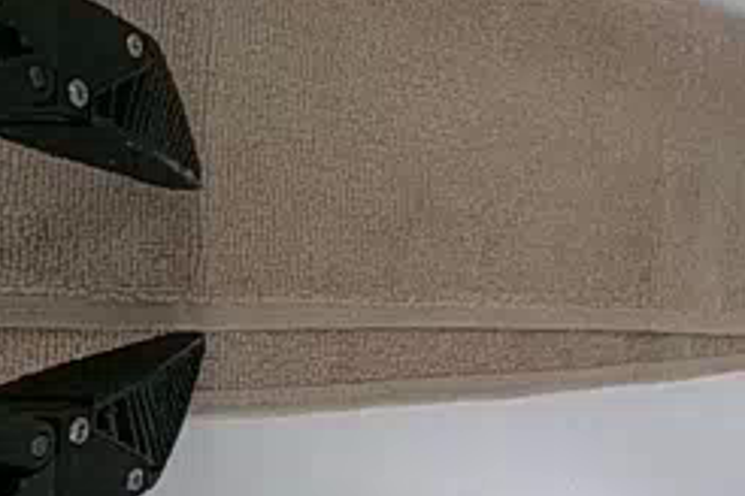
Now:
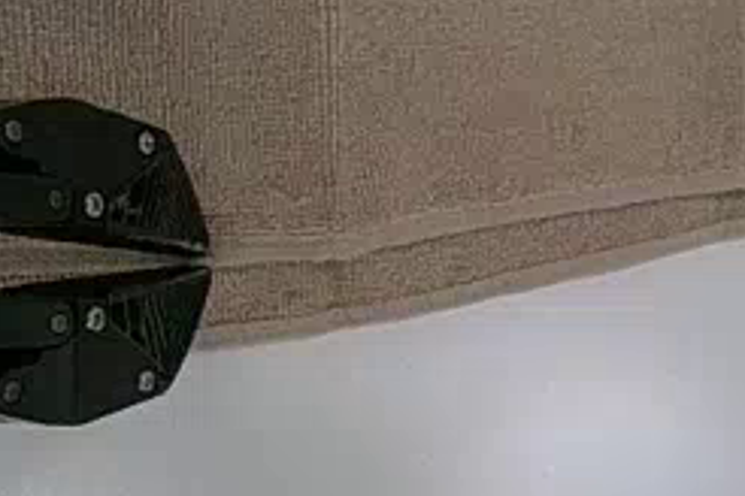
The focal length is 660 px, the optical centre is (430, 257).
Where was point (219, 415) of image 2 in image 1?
out of view
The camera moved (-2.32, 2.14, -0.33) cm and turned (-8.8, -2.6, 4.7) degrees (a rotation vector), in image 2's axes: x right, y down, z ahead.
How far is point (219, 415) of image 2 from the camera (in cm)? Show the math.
In image 1: out of view, so can't triangulate
Estimated depth: about 23.3 cm
